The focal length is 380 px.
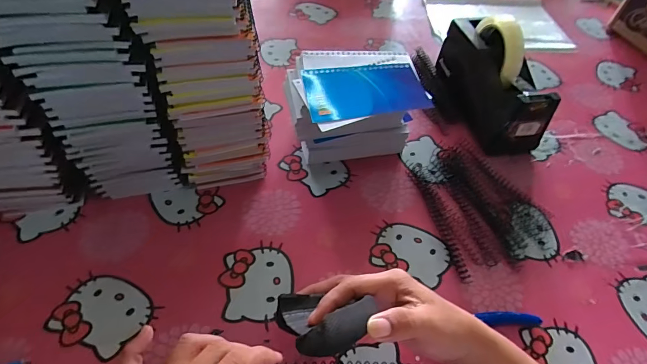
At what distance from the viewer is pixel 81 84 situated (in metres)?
0.318

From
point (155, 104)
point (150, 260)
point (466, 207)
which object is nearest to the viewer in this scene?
point (155, 104)

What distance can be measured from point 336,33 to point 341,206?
378 millimetres

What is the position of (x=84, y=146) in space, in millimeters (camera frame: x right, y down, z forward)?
(-236, -35, 371)

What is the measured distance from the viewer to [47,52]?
0.953ft

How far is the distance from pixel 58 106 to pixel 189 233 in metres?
0.174

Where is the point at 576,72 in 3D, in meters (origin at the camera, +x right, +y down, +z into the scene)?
(0.446, -0.193, 0.663)

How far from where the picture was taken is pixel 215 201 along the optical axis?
0.447m

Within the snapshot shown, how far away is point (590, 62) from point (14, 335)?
904mm

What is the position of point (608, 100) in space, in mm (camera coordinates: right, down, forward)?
(469, -134, 620)

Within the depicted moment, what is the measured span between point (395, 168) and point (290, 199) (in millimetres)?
147

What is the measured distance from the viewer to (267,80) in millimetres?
592

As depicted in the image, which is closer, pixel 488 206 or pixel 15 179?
pixel 15 179

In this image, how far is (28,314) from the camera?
357 mm

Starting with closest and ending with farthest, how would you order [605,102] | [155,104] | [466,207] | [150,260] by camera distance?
[155,104]
[150,260]
[466,207]
[605,102]

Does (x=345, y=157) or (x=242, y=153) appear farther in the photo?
(x=345, y=157)

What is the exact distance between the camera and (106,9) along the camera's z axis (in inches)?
11.15

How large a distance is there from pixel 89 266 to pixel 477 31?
57.3 centimetres

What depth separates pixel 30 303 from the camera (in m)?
0.363

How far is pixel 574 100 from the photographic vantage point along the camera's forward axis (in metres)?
0.610

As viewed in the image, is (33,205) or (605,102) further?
(605,102)

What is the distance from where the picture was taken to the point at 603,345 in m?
0.376

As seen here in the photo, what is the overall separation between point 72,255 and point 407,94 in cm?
39.5
